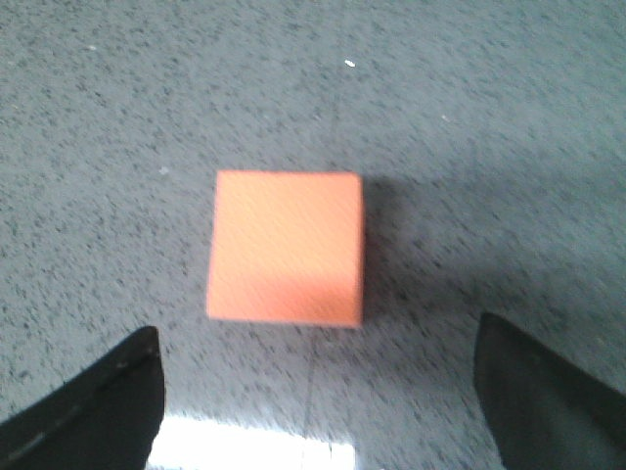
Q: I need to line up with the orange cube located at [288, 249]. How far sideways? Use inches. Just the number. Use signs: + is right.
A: -0.5
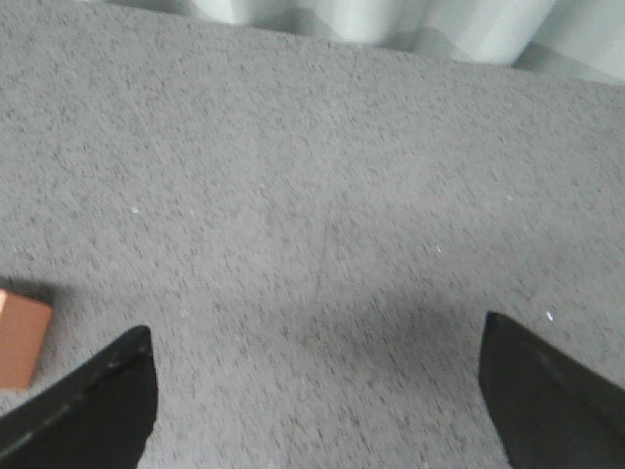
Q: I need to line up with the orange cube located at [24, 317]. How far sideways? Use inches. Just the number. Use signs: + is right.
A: -7.5
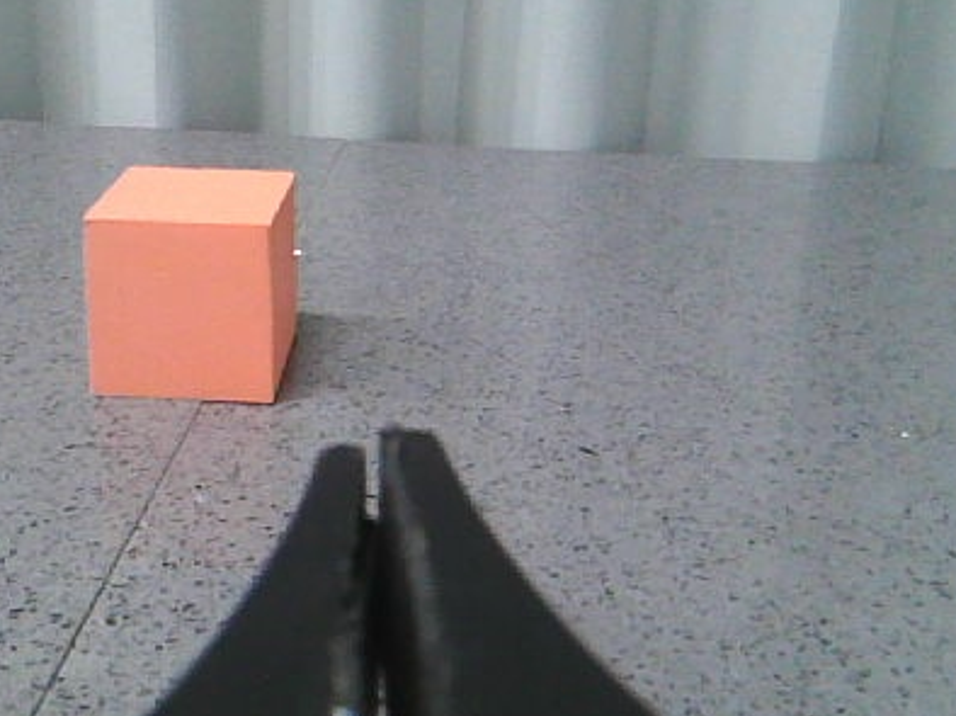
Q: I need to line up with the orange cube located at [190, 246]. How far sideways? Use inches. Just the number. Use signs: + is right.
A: -2.3
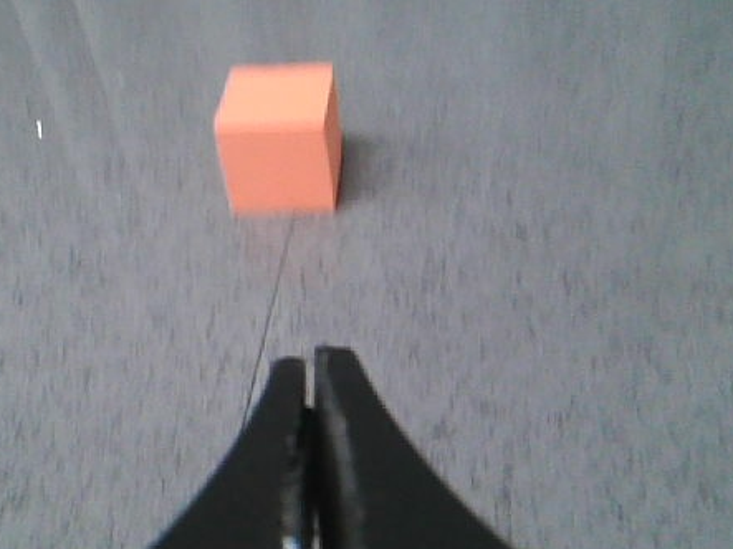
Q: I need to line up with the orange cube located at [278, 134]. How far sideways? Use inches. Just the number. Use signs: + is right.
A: -0.7
